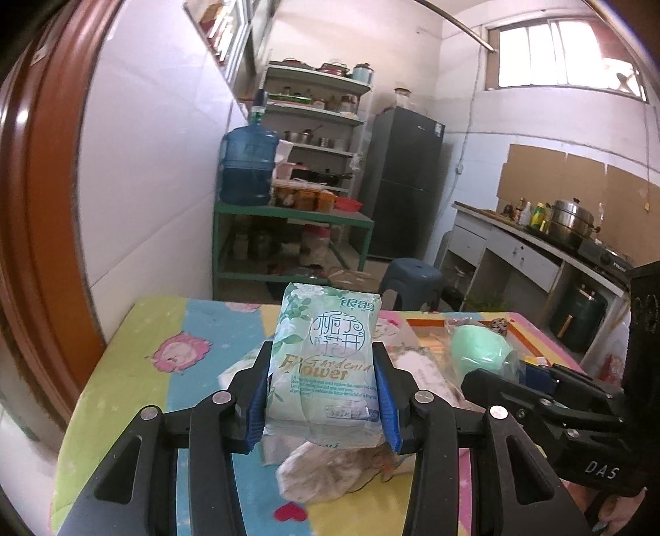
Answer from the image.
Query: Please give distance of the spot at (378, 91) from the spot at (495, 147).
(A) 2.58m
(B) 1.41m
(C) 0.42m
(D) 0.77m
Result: (B)
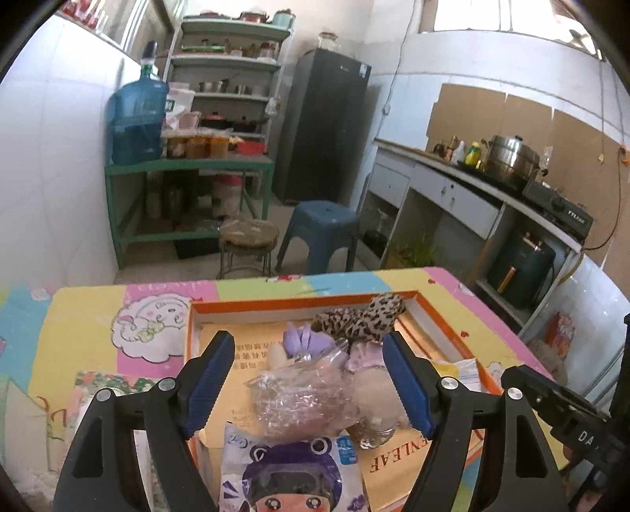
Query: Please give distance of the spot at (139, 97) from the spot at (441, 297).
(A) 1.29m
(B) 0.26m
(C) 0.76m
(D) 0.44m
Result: (A)
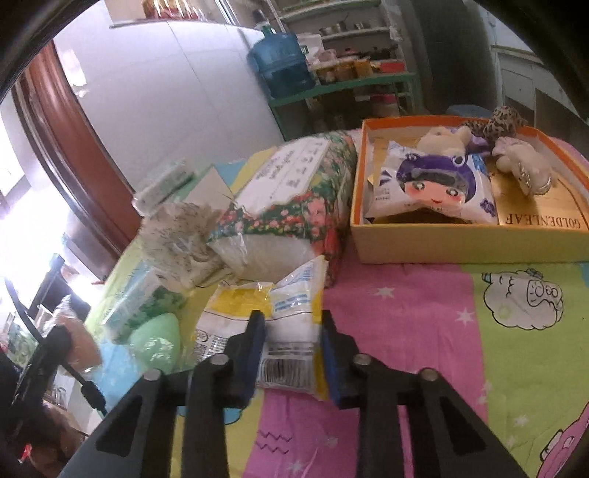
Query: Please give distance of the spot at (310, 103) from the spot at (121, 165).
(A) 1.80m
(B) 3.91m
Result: (A)
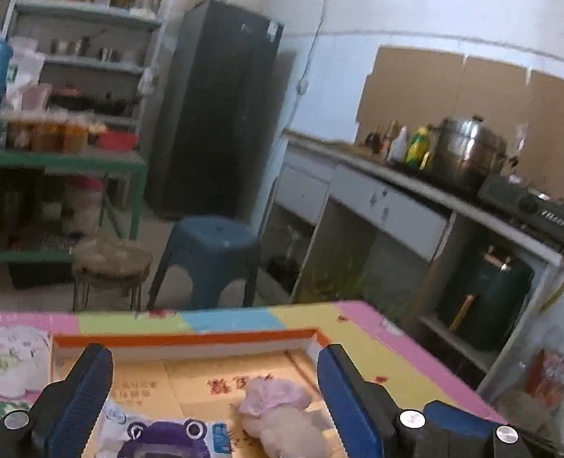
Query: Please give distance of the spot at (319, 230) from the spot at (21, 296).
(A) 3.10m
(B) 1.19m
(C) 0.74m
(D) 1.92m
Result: (B)
